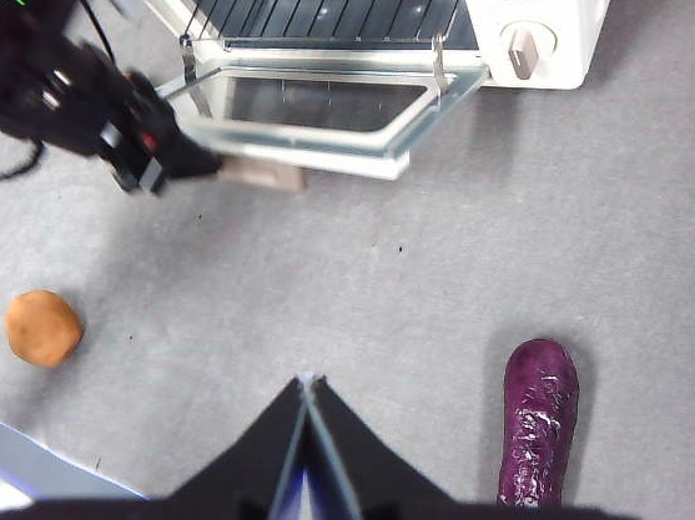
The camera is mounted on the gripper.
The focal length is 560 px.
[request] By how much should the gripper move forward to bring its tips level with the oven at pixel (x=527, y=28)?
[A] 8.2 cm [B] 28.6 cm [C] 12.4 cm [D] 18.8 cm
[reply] [B]
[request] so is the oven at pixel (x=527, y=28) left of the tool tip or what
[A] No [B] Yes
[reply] [A]
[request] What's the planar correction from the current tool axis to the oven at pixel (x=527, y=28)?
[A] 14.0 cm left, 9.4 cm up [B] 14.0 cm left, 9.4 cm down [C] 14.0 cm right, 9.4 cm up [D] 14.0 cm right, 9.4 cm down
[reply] [C]
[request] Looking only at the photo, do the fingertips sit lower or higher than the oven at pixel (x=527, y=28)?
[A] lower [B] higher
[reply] [A]
